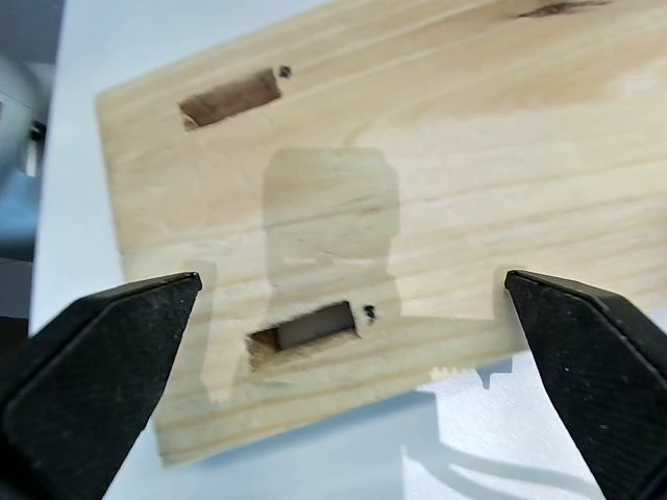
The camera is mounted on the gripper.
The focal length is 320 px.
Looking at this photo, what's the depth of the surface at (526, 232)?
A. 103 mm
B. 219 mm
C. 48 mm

A

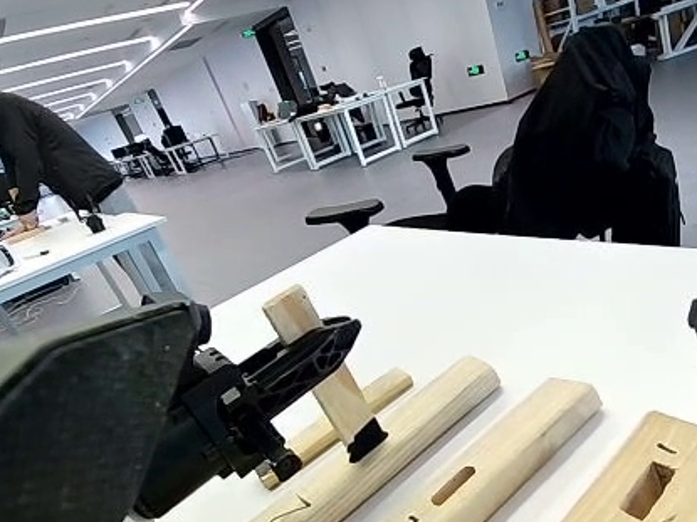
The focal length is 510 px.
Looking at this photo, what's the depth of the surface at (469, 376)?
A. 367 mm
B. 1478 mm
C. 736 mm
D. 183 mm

A

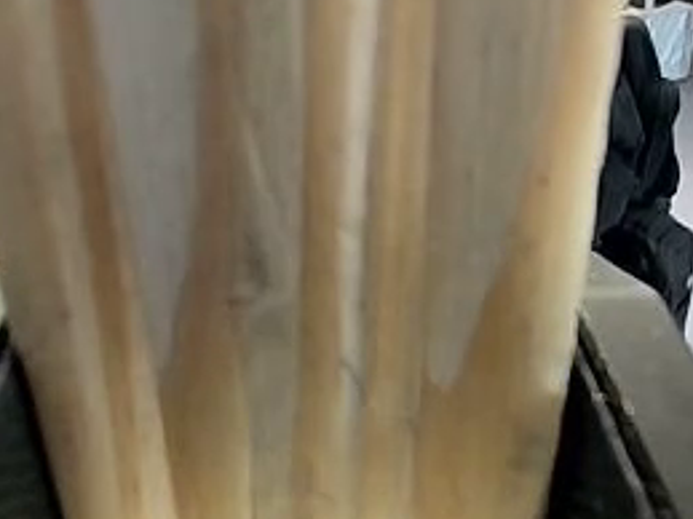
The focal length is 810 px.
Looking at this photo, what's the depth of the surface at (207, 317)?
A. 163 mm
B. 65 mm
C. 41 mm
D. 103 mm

B

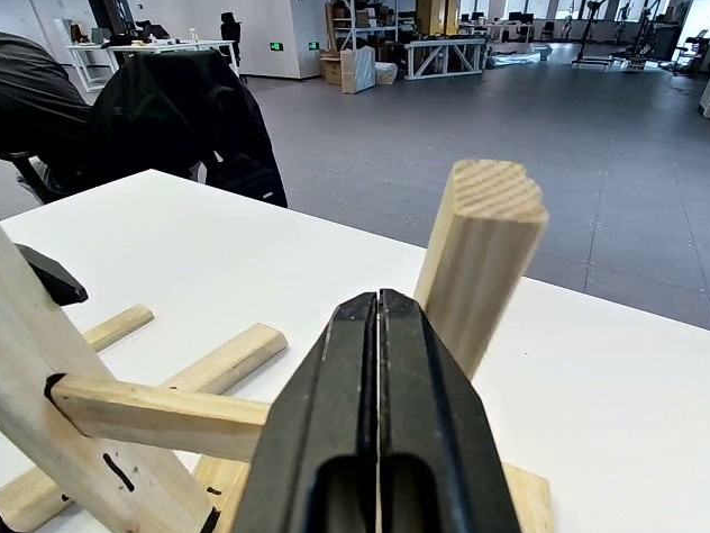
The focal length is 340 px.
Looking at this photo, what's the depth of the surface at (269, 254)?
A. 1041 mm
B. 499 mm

B

